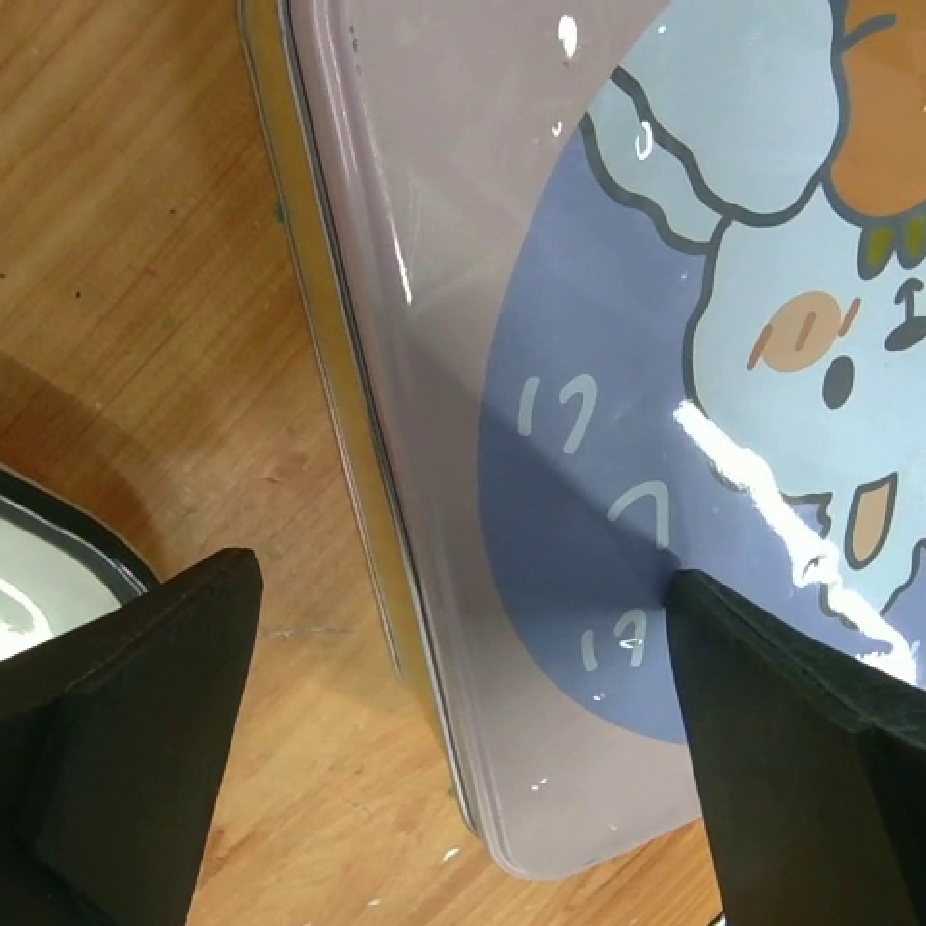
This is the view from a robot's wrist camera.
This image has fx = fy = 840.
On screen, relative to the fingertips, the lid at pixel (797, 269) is higher.
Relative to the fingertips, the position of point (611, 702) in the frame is lower.
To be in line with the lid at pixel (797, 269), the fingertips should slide 0.051 m to the right.
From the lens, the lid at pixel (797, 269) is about 0.124 m away.
